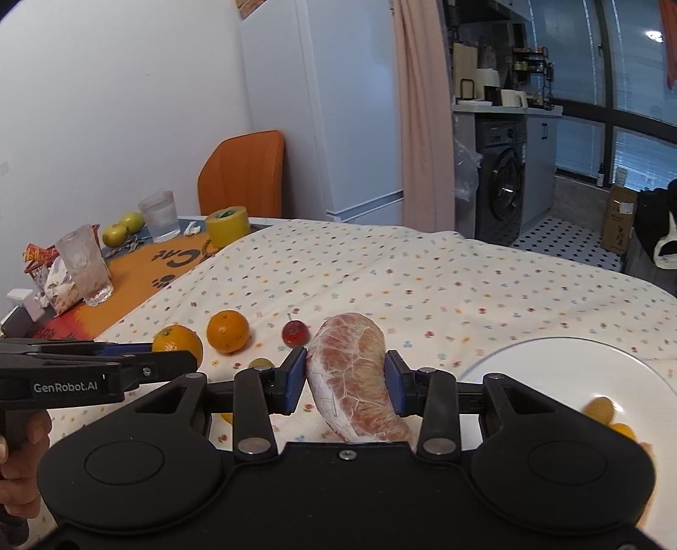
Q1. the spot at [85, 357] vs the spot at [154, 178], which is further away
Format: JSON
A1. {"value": "spot at [154, 178]"}

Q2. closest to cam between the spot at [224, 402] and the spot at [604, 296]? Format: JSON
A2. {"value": "spot at [224, 402]"}

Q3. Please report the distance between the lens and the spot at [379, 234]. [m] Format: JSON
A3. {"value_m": 0.489}

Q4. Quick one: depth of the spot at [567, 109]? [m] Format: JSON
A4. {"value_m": 1.790}

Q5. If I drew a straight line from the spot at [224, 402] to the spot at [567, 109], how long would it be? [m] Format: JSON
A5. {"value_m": 2.844}

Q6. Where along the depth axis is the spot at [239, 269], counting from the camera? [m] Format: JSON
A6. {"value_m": 0.436}

